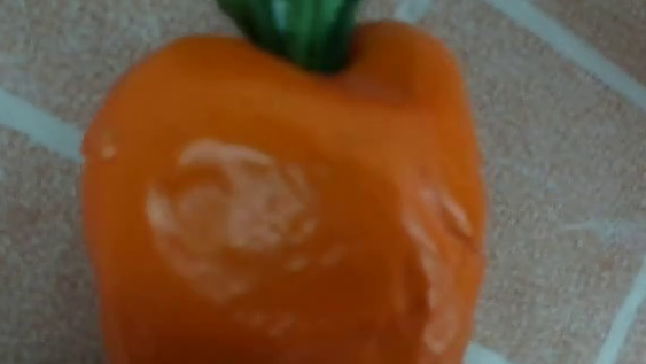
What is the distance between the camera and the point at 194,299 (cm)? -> Approx. 8.7 centimeters.
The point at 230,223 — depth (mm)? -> Approx. 86 millimeters.
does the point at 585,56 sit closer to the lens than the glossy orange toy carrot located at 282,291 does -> No.
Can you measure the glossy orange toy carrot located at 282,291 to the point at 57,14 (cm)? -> Approx. 4.7 centimeters.
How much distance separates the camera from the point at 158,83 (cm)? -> Approx. 8.9 centimeters.
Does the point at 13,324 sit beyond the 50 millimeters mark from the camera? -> Yes.
